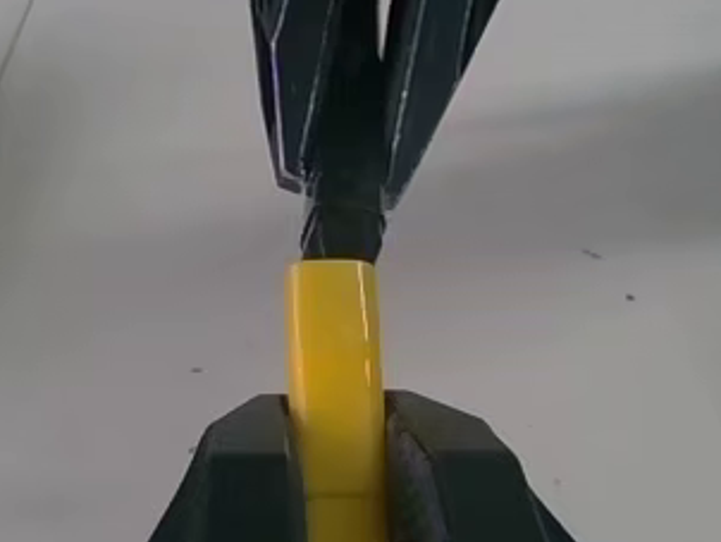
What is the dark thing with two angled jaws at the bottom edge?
It looks like the gripper that the camera is mounted with.
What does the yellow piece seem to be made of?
Shiny, smooth plastic
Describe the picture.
Dark gripper jaws hold a glossy yellow piece joined to a black part with angled pieces, above a pale surface with a few dark specks.
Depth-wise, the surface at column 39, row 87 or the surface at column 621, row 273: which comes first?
The surface at column 621, row 273.
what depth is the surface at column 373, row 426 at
Approx. 94 millimeters.
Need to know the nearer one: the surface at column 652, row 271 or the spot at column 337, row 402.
The spot at column 337, row 402.
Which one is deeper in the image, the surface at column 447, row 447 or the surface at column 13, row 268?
The surface at column 13, row 268.
